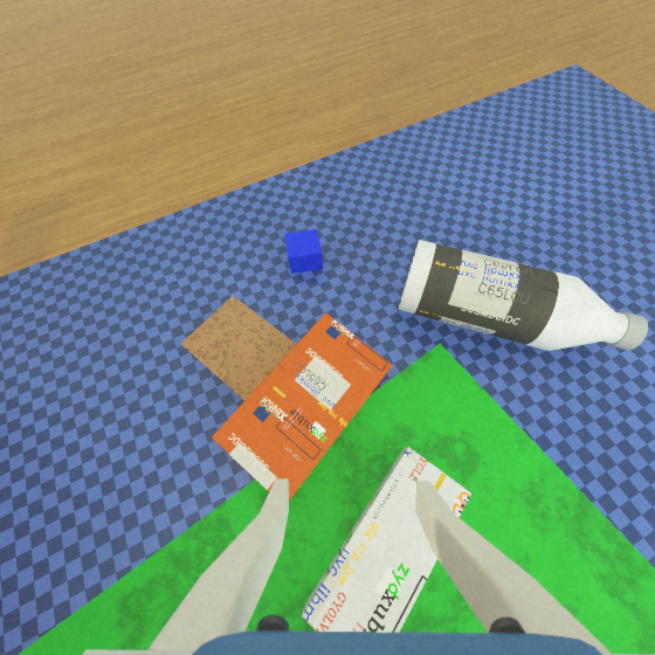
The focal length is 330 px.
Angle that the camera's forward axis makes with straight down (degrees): 26
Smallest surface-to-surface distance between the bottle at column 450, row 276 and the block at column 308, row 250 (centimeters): 9
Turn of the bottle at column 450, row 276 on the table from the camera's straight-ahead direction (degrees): 67
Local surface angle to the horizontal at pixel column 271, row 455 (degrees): 8
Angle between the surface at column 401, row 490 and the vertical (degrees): 90
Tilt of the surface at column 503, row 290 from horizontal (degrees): 24
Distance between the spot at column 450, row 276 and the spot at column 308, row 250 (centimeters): 14
